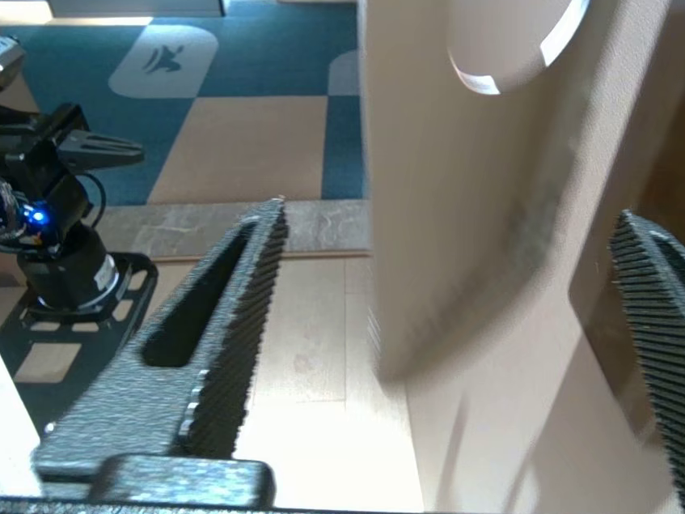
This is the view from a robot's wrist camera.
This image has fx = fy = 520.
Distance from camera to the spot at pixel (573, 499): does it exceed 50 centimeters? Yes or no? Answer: No.
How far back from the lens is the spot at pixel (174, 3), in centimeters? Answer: Looks like 267.4 centimeters.
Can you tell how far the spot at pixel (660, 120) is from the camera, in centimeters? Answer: About 13.9 centimeters from the camera.
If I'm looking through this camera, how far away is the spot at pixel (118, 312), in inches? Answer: About 26.4 inches.
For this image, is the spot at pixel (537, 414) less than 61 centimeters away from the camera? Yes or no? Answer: Yes.
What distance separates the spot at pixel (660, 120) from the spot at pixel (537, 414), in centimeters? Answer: Estimated: 20.5 centimeters.
